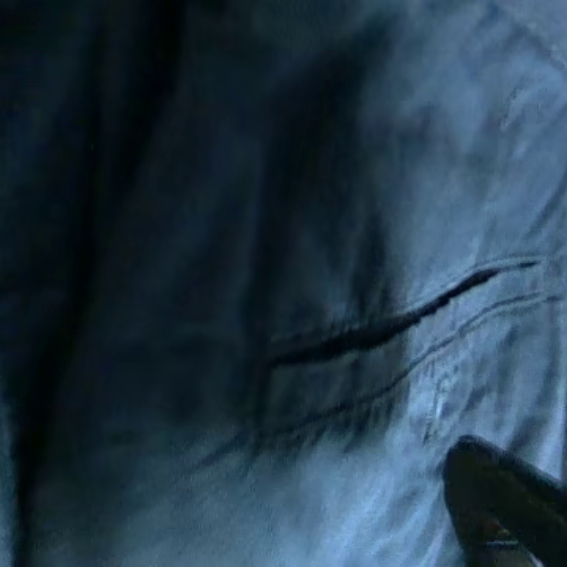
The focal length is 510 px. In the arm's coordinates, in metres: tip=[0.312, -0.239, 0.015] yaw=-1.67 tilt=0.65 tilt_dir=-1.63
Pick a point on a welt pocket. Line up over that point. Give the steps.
Welt pocket: at (337, 370)
Where the gripper would land: (159, 406)
Error right in the picture ≈ 0.059 m
Error up in the picture ≈ -0.014 m (as if seen from straight overhead; perspective puts the point's pixel above the landing spot)
Picture right, in the arm's axes = (cos(yaw), sin(yaw)) = (cos(-1.67), sin(-1.67)) = (-0.099, -0.995)
Picture up, in the arm's axes = (-sin(yaw), cos(yaw)) = (0.995, -0.099)
Move = error right · picture right + error up · picture up = 0.059 · (-0.099, -0.995) + (-0.014) · (0.995, -0.099) = (-0.020, -0.057) m
Target = tip + move = (0.312, -0.239) + (-0.020, -0.057) = (0.292, -0.296) m
Length of the move = √((-0.020)² + (-0.057)²) = 0.060 m
Already lined up (within 0.02 m)? 0.060 ≥ 0.02, so no
